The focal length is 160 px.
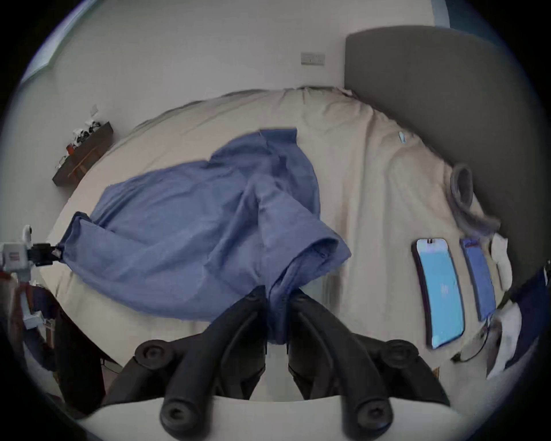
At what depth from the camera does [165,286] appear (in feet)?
0.53

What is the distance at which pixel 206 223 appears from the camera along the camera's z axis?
216mm

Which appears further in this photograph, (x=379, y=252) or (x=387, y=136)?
(x=387, y=136)

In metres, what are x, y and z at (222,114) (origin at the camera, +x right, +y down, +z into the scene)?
(-0.233, -0.473, 0.605)

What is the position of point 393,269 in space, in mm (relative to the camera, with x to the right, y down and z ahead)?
(154, 63, 172)

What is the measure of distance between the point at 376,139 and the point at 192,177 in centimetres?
48.9

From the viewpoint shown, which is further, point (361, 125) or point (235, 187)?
point (361, 125)

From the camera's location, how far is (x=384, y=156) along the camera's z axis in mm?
315

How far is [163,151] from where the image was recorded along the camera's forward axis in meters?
0.44

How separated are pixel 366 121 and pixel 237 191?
54.8 cm

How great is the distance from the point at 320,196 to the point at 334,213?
37 mm

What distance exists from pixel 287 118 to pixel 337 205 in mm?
416

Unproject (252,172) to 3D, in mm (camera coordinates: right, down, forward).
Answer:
(-41, -85, 277)

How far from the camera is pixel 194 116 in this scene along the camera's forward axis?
0.67 metres

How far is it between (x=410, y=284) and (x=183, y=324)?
0.29 meters

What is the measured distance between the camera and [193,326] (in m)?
0.15

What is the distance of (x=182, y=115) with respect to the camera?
0.77 meters

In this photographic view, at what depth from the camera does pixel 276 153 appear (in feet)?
1.01

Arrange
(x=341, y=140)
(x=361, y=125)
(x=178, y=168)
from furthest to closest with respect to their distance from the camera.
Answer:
(x=361, y=125)
(x=341, y=140)
(x=178, y=168)

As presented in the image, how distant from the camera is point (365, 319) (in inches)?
5.59

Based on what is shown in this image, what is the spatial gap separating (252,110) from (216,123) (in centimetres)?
16.9

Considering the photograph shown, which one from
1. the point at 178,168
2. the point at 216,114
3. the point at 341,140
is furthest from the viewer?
the point at 216,114
